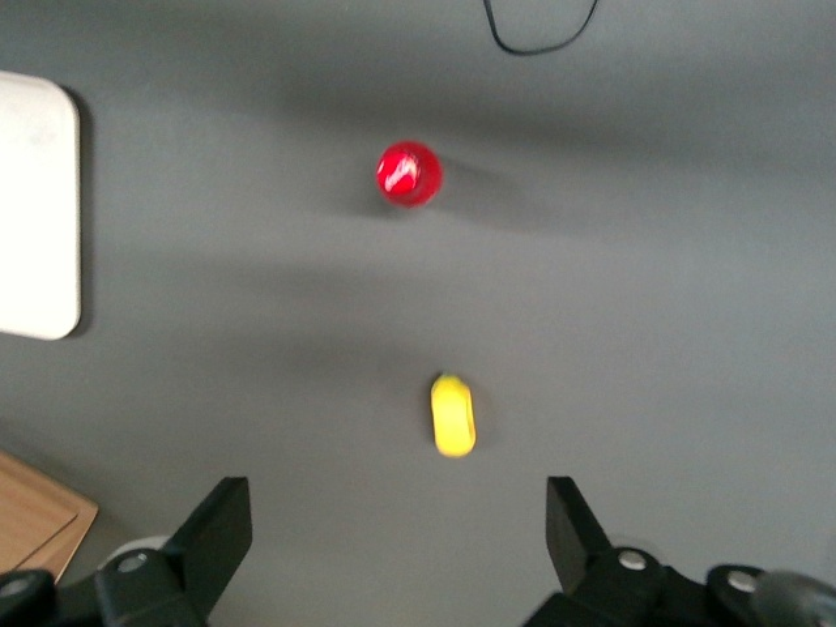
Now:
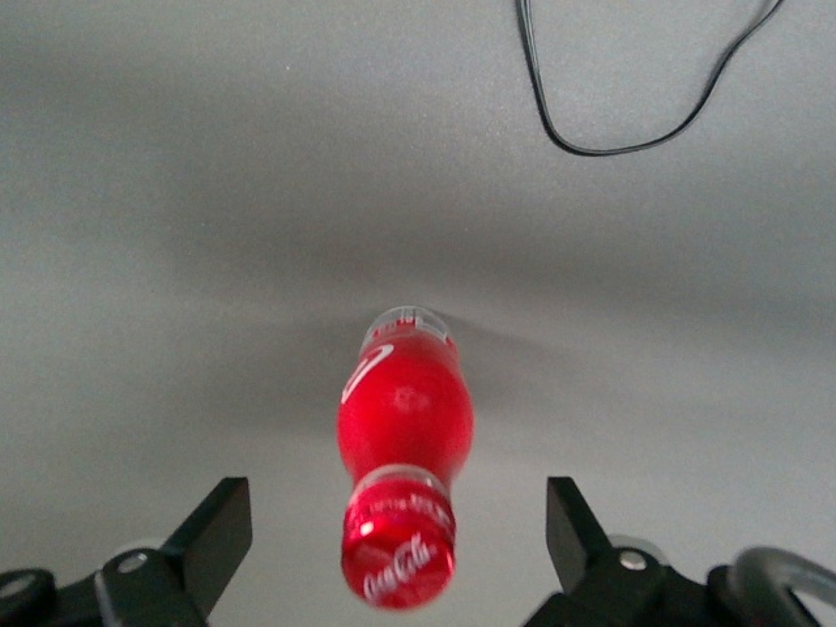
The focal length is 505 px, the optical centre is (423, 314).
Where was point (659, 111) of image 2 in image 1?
[563, 25]
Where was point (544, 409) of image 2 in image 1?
[499, 214]
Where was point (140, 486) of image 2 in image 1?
[263, 263]
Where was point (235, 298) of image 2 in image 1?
[318, 146]
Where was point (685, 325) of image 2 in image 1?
[585, 160]
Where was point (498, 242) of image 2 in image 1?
[469, 109]
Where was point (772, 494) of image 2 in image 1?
[647, 272]
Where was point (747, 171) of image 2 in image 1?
[620, 61]
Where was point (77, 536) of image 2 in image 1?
[227, 295]
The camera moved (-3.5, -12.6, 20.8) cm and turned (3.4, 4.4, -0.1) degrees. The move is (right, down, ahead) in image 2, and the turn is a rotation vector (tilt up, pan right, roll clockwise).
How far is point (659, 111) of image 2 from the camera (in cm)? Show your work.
Match in image 1: (563, 25)
Lens distortion: small
With the camera's turn undone = (563, 25) rotated by (-3.4, -4.4, 0.1) degrees = (519, 68)
Disparity in x = 519 - 659 = -140 px
Pixels from centre = 519 - 423 = 96 px
Depth = (focal length × move right - pixels from centre × move ahead) / disparity = (505 × (-3.5) - 96 × 20.8) / (-140) = (-1767.5 - 1996.8) / (-140) = -3764.3 / (-140) = 26.9 cm
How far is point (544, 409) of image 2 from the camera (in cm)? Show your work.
Match in image 1: (499, 214)
Lens distortion: small
With the camera's turn undone = (499, 214) rotated by (-3.4, -4.4, 0.1) degrees = (459, 246)
Disparity in y = 246 - 409 = -163 px
Pixels from centre = 246 - 314 = -68 px
Depth = (focal length × move down - pixels from centre × move ahead) / disparity = (505 × (-12.6) - (-68) × 20.8) / (-163) = (-6363 - (-1414.4)) / (-163) = -4948.6 / (-163) = 30.4 cm
